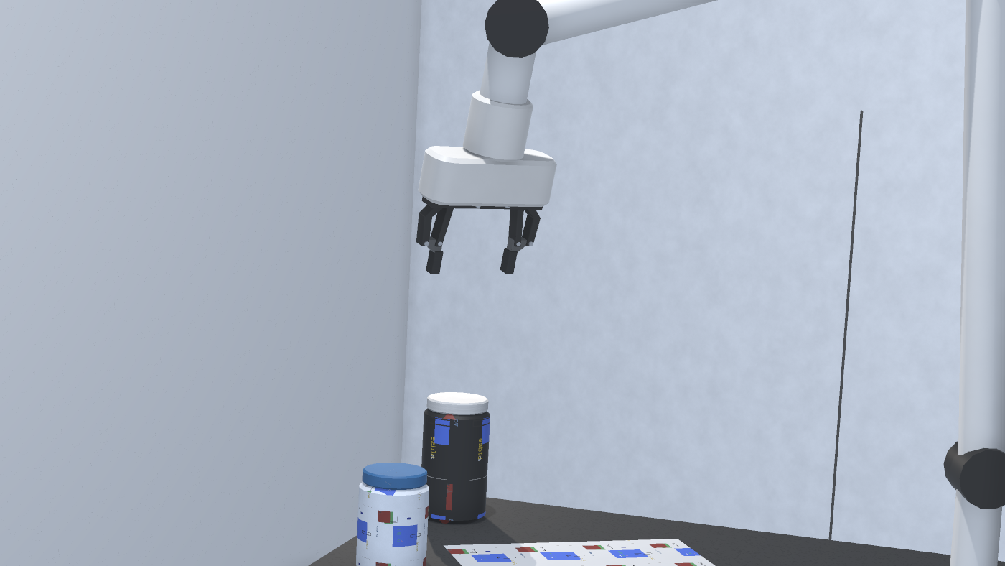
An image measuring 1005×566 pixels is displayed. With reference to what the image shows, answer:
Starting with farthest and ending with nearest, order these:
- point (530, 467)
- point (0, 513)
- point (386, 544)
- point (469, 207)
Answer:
point (530, 467) > point (0, 513) > point (386, 544) > point (469, 207)

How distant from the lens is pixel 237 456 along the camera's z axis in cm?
495.6

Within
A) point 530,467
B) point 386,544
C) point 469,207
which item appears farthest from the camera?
point 530,467

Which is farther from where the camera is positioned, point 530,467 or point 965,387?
point 530,467

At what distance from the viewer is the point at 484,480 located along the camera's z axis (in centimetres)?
220.0

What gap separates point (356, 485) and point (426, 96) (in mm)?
1192

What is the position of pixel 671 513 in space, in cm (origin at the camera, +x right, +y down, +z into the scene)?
(46.3, 63.0, 484.0)

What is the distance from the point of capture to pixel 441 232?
67.68 inches

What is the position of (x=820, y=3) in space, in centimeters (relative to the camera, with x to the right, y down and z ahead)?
(80.2, -70.3, 445.3)

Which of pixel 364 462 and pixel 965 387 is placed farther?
pixel 364 462

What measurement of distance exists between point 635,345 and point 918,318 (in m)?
0.859

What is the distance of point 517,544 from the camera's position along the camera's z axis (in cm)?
210.6

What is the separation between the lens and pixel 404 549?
6.347ft

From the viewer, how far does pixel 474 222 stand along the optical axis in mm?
5234

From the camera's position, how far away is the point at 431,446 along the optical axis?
2181mm

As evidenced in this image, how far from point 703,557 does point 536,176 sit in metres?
0.597

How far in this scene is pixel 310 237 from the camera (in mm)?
5075

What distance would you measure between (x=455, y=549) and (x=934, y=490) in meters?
2.529

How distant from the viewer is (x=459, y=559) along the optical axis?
202.8 centimetres

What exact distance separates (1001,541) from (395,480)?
2679 millimetres

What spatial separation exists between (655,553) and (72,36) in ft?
9.025

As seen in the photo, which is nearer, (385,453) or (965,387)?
(965,387)

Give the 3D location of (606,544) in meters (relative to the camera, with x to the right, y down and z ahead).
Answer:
(0.125, 0.314, 2.129)
